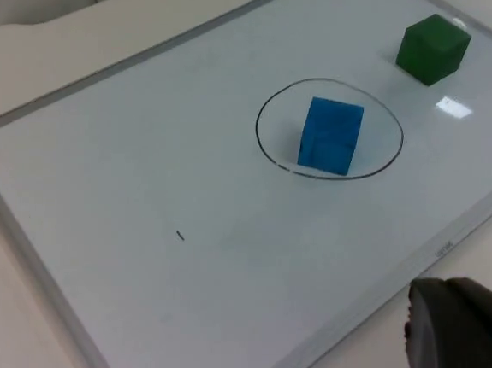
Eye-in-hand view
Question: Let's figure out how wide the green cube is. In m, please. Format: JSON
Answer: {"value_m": 0.07}

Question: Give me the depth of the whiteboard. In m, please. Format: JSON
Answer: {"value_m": 0.50}

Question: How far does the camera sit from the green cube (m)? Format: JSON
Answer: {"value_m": 0.55}

